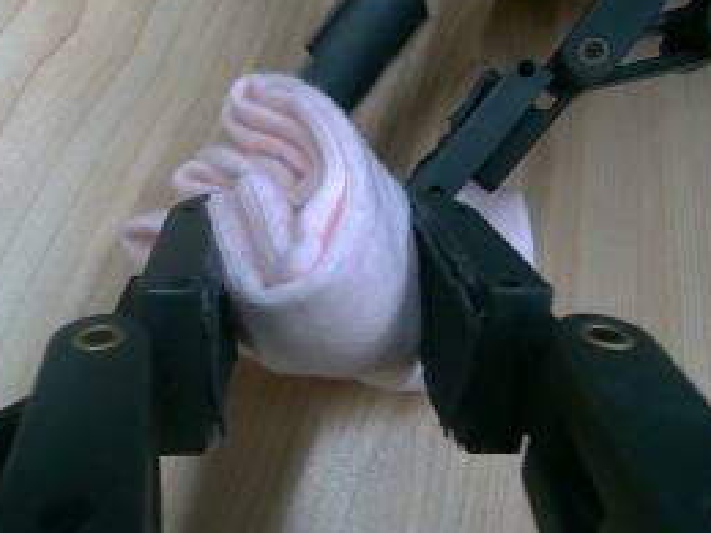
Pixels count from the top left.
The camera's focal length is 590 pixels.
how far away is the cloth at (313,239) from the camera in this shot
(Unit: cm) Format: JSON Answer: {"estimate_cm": 8.4}
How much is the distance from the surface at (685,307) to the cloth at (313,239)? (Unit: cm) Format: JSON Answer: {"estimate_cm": 13.2}
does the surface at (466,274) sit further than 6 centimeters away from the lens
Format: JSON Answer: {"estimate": true}
